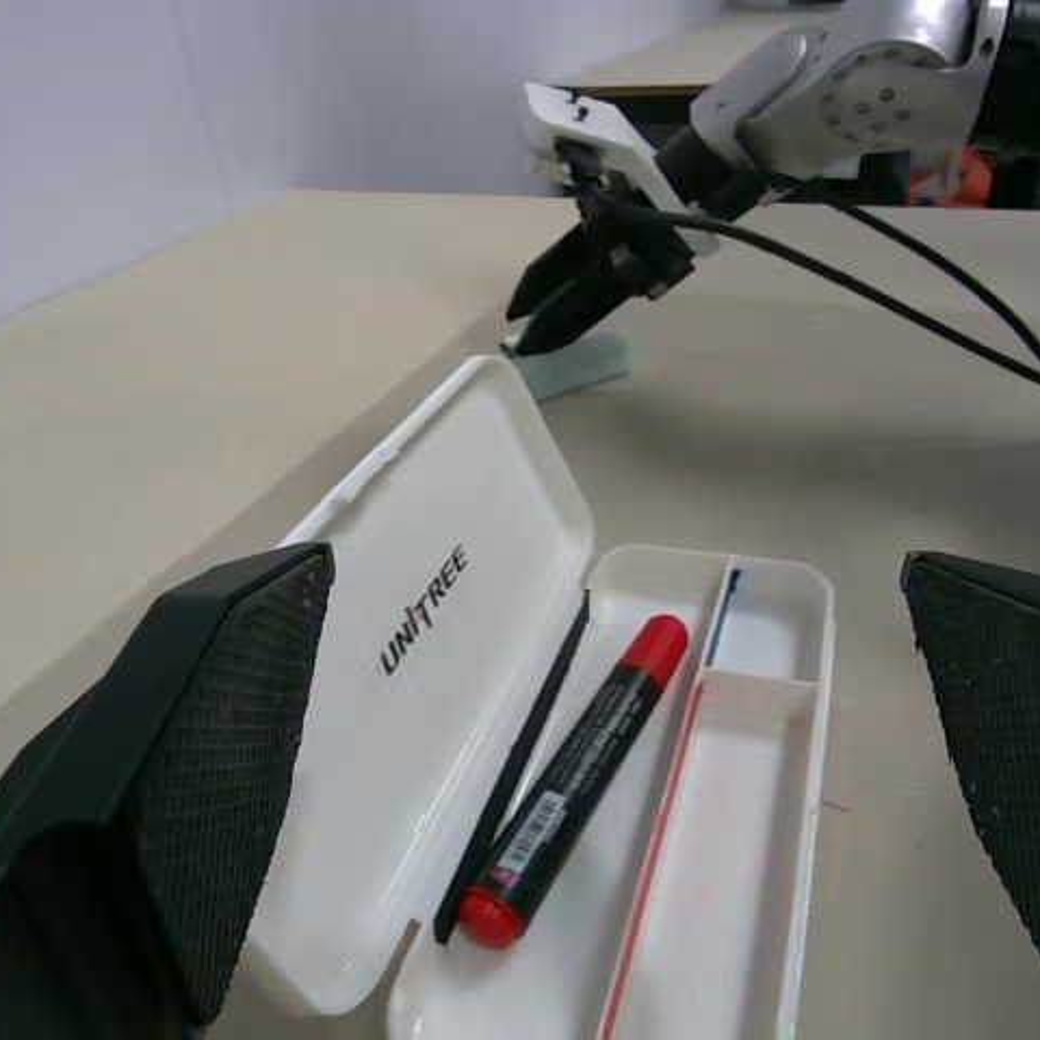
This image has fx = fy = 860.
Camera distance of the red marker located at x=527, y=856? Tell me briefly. The camera sees the red marker located at x=527, y=856 at a depth of 211 mm.
